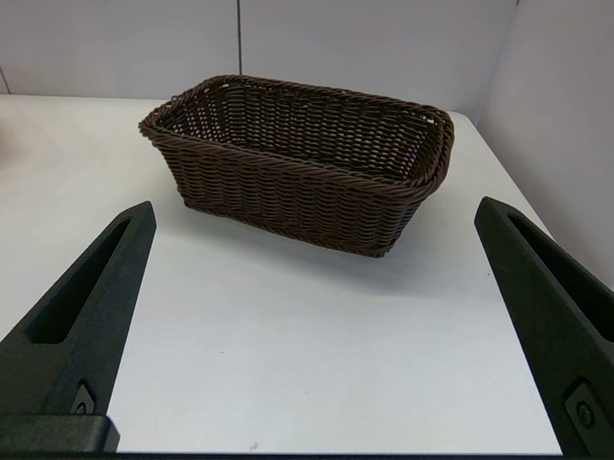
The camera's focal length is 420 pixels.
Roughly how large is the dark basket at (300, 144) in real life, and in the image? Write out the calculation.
Physical span ≈ 26.9 cm
Opposite edges: (138, 128), (437, 189)
Span in pixels = √((437 - 138)² + (189 - 128)²) = 305 px
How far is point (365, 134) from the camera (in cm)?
47.8
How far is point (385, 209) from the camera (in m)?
0.332
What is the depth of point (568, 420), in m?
0.079
